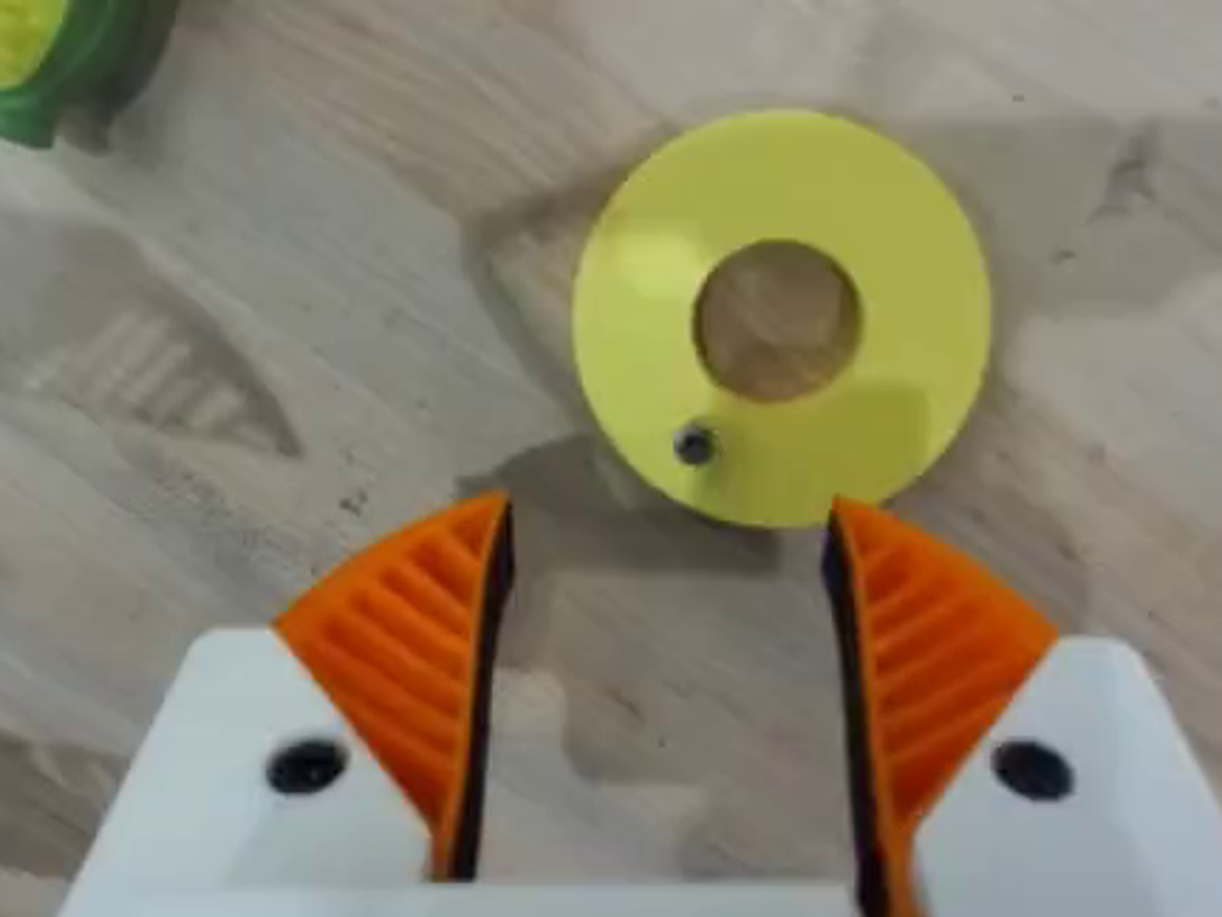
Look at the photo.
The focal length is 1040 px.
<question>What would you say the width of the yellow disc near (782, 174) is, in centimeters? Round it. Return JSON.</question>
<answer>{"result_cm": 9}</answer>
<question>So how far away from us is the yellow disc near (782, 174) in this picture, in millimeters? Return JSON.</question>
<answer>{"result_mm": 213}</answer>
